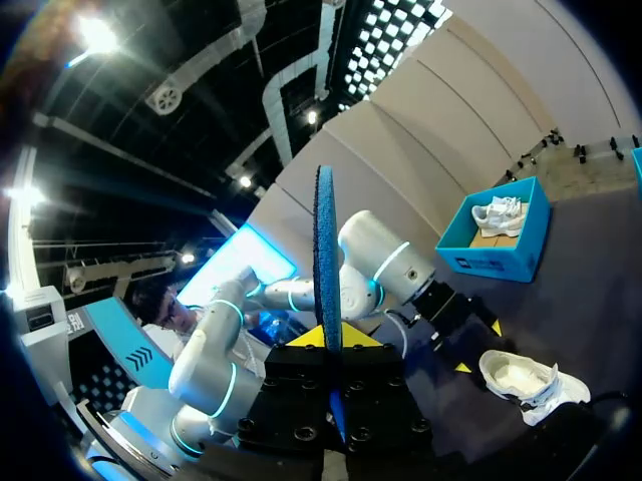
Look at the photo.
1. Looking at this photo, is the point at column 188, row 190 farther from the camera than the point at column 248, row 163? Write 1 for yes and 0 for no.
0
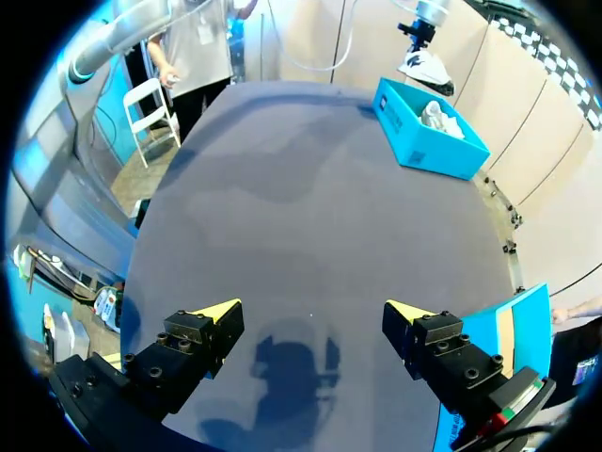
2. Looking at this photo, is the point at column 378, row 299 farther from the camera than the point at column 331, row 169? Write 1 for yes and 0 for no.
0
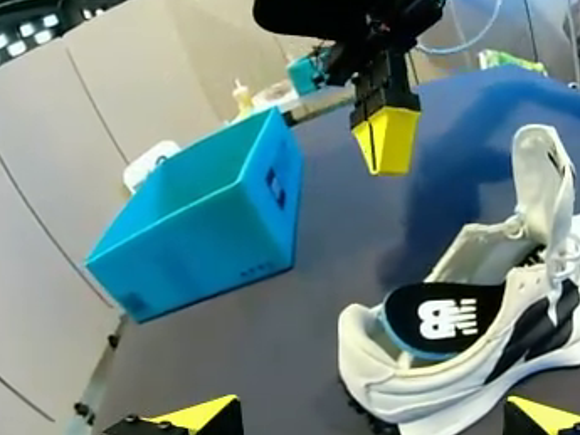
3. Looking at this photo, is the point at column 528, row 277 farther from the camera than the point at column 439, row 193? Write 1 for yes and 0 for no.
0
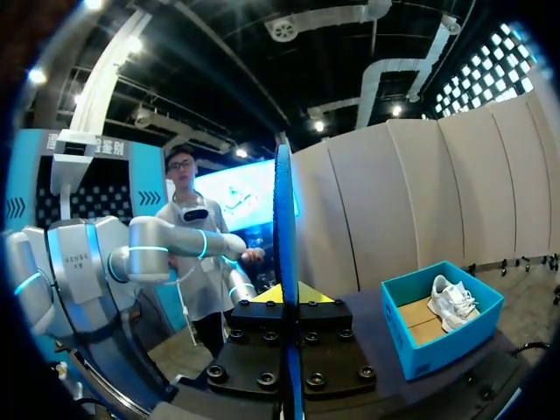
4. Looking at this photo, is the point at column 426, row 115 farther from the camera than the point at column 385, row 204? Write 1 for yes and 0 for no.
1
